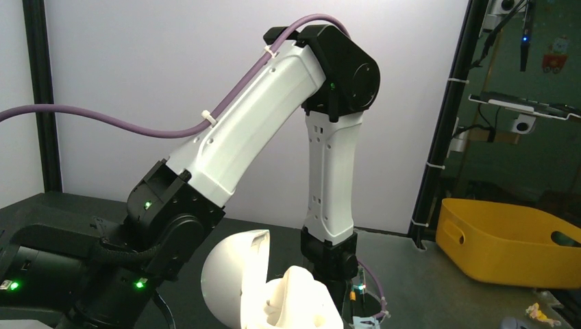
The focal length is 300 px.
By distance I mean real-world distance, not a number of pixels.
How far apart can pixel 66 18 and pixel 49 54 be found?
4.03 inches

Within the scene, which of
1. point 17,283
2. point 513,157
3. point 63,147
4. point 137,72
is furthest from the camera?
point 513,157

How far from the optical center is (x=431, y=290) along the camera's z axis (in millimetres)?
599

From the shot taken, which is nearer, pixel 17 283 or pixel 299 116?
pixel 17 283

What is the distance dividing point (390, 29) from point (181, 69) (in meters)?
0.51

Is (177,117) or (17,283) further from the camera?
(177,117)

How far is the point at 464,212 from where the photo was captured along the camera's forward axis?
30.83 inches

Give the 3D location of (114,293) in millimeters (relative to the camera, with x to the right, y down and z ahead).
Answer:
(-147, 104, 243)

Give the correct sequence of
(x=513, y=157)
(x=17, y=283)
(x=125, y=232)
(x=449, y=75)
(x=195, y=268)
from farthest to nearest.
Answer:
(x=513, y=157)
(x=449, y=75)
(x=195, y=268)
(x=125, y=232)
(x=17, y=283)

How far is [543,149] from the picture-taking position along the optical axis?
6.509 ft

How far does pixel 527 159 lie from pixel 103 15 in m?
2.45

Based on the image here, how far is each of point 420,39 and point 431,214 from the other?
0.44 m

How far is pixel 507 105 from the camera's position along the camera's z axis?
599 mm

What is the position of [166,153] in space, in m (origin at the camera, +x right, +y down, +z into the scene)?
(-0.341, -0.035, 0.801)

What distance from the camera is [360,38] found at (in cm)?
69.4

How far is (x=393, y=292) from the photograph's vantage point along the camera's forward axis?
577mm

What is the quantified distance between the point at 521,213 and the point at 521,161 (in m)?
1.55

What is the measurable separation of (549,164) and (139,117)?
248.7 centimetres

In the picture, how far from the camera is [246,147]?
11.41 inches

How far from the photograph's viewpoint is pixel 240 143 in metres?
0.28

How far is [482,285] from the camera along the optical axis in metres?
0.64

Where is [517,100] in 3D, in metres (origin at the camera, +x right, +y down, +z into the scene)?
(0.452, -0.134, 0.593)
